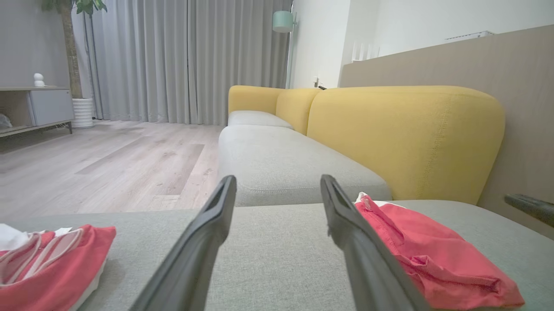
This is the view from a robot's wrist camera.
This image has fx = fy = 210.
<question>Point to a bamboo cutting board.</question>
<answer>No bamboo cutting board visible.</answer>
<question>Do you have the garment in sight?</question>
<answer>Yes.</answer>
